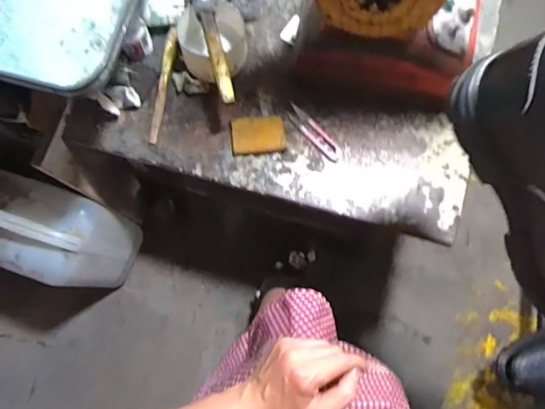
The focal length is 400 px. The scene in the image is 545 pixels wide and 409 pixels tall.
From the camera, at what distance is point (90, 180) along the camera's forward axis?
0.640 metres

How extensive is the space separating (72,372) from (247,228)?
1.587 ft

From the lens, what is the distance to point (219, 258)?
903 millimetres

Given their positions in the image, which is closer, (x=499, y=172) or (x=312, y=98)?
(x=499, y=172)

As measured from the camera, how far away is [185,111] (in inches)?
22.44

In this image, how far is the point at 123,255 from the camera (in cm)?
80.5

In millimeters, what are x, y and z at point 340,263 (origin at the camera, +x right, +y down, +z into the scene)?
(150, 131, 907)

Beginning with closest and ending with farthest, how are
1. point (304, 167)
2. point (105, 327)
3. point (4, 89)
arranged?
point (304, 167) → point (4, 89) → point (105, 327)

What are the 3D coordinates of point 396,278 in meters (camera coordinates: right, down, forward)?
(0.281, 0.170, 0.935)

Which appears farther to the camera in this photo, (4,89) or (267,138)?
(4,89)

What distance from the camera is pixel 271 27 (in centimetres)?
59.2

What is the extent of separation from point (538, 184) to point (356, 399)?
261 mm

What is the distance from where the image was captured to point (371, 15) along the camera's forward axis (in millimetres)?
451

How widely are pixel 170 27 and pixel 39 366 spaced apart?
752mm

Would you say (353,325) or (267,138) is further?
(353,325)

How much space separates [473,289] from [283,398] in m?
0.688

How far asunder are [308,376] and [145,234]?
2.010 ft

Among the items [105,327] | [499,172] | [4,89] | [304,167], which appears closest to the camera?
[499,172]

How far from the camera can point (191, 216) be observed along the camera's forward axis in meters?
0.865

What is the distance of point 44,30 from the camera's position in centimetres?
36.9

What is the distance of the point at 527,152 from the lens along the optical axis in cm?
27.6

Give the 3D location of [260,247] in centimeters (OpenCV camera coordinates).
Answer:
(-2.8, 9.7, 90.6)

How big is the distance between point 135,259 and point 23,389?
361 millimetres
